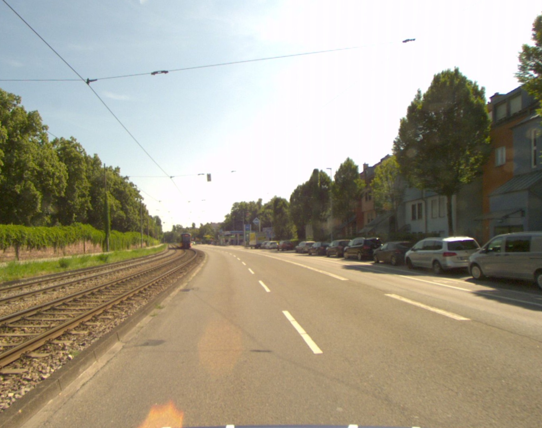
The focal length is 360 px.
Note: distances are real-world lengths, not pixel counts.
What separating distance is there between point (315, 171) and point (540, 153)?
3300 cm

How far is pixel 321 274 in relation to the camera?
52.8 ft

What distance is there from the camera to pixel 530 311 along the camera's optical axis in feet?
29.6

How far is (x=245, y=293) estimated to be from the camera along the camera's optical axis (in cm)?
1118

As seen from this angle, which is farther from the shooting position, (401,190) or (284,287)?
(401,190)

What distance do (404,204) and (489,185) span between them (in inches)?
412

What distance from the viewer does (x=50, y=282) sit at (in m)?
13.9

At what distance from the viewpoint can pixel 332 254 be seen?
35179 mm

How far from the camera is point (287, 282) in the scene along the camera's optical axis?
45.5 ft

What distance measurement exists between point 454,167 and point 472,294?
14.5 meters

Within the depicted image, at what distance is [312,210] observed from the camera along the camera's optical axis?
2184 inches

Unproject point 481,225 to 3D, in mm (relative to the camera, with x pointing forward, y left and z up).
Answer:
(29399, -15530, -1043)

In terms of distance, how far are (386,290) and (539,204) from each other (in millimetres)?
13828

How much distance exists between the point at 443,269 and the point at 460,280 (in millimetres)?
1212

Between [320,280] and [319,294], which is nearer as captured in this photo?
[319,294]

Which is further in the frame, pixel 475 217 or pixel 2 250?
pixel 475 217

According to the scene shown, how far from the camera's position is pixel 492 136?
957 inches

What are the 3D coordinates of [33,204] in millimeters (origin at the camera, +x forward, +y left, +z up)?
(29818, 20941, 855)

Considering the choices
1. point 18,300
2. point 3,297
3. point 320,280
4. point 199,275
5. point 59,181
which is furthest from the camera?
point 59,181

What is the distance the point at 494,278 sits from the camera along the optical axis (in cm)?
1480

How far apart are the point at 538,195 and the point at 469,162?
447cm

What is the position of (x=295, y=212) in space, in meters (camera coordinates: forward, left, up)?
(61.59, -3.62, 0.01)

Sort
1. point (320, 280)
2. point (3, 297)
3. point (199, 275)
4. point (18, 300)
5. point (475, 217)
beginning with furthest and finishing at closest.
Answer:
point (475, 217), point (199, 275), point (320, 280), point (3, 297), point (18, 300)
